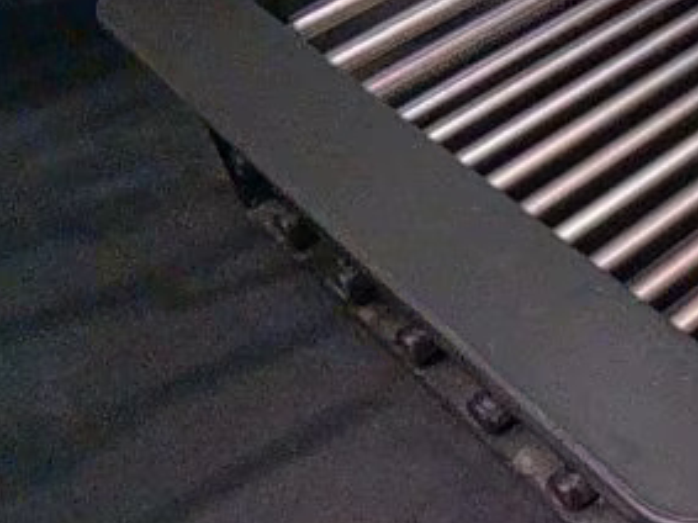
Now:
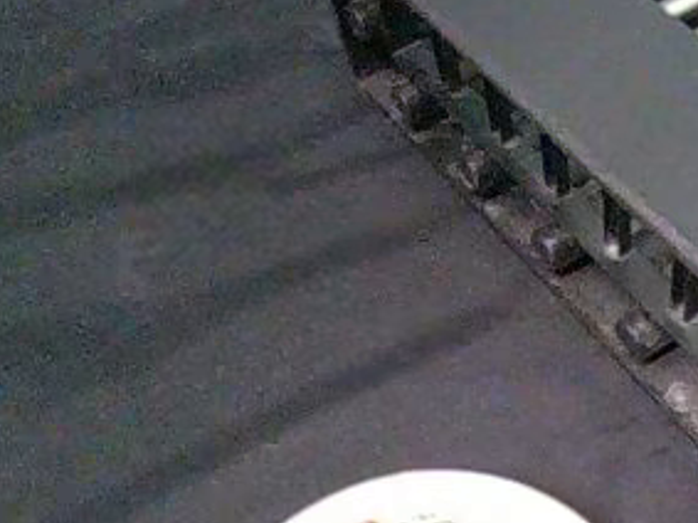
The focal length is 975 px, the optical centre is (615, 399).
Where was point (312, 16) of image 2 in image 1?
[206, 156]
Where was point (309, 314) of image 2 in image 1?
[208, 415]
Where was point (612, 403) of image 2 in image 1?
[470, 470]
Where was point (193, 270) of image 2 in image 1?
[106, 385]
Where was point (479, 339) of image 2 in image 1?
[356, 425]
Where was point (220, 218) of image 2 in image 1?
[128, 338]
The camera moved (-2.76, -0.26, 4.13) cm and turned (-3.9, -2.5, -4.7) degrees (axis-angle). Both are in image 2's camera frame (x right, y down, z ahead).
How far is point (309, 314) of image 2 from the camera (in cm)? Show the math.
In image 1: (208, 415)
Lens distortion: small
Corrected for the turn = (208, 415) rotated by (3.9, 2.5, 4.7) degrees = (259, 318)
Shift in x = 259 - 309 = -50 px
Pixels from centre = 259 - 615 = -356 px
Depth = (focal length * move right - pixels from centre * move ahead) / shift = (975 * (-2.76) - (-356) * 4.13) / (-50) = (-2691 - (-1470.28)) / (-50) = -1220.72 / (-50) = 24.4 cm
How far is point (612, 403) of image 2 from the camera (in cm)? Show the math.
In image 1: (470, 470)
Lens distortion: small
Corrected for the turn = (470, 470) rotated by (3.9, 2.5, 4.7) degrees = (511, 393)
Shift in x = 511 - 612 = -101 px
Pixels from centre = 511 - 615 = -104 px
Depth = (focal length * move right - pixels from centre * move ahead) / shift = (975 * (-2.76) - (-104) * 4.13) / (-101) = (-2691 - (-429.52)) / (-101) = -2261.48 / (-101) = 22.4 cm
